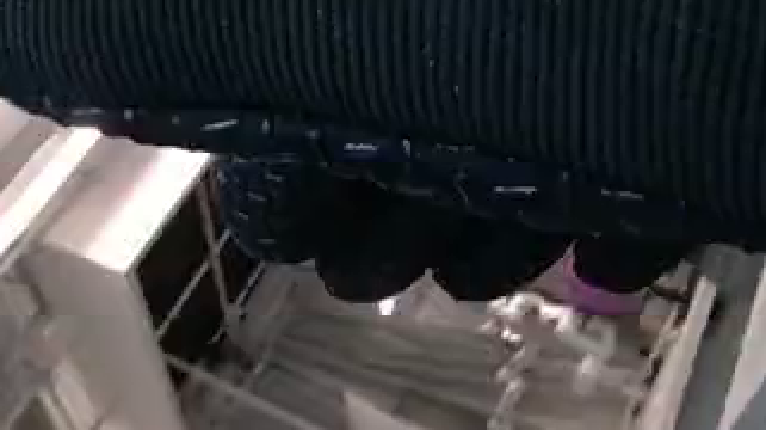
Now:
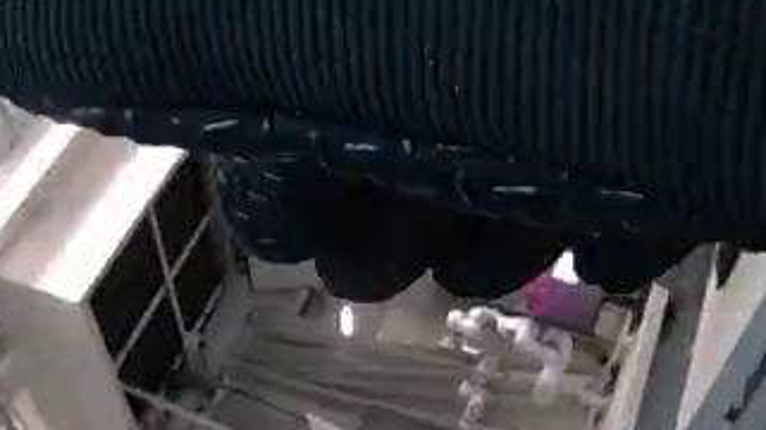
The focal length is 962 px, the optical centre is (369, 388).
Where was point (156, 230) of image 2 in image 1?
[203, 203]
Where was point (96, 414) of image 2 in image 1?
[136, 383]
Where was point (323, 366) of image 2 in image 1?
[362, 345]
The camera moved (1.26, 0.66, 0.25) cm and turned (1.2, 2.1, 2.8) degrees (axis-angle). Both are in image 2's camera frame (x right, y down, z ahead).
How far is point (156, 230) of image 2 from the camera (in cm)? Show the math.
Match in image 1: (203, 203)
Lens distortion: small
Without the rotation = (203, 203) rotated by (-1.2, -2.1, -2.8) degrees = (159, 232)
Parallax in x = 159 - 156 = 3 px, too small to triangulate
Depth by eye ≈ 453.1 cm
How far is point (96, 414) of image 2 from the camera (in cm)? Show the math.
Match in image 1: (136, 383)
Lens distortion: small
Without the rotation = (136, 383) rotated by (-1.2, -2.1, -2.8) degrees = (99, 416)
Parallax in x = 99 - 96 = 3 px, too small to triangulate
Depth by eye ≈ 388.5 cm
